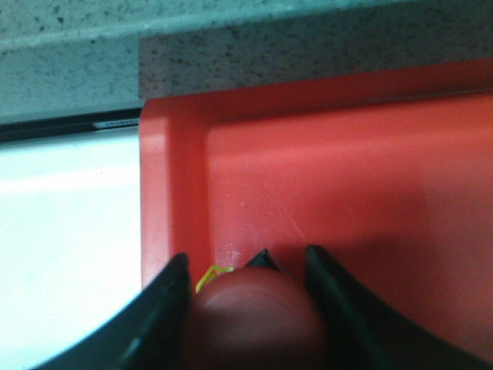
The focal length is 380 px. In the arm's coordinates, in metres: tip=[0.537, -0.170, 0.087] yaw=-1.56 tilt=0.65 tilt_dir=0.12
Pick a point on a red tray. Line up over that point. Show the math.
Red tray: at (285, 167)
Spot straight below the gripper: (253, 280)
Error right in the image ≈ 0.013 m
Error up in the image ≈ 0.053 m
Image right, in the arm's axes = (cos(yaw), sin(yaw)) = (cos(-1.56), sin(-1.56)) = (0.011, -1.000)
Image up, in the arm's axes = (-sin(yaw), cos(yaw)) = (1.000, 0.011)
Move = error right * image right + error up * image up = 0.013 * (0.011, -1.000) + 0.053 * (1.000, 0.011) = (0.053, -0.012) m
Target = tip + move = (0.537, -0.170) + (0.053, -0.012) = (0.590, -0.182) m
Distance to move = sqrt(0.053^2 + (-0.012)^2) = 0.054 m
Lined up before moving (within 0.02 m)? 0.054 >= 0.02, so no
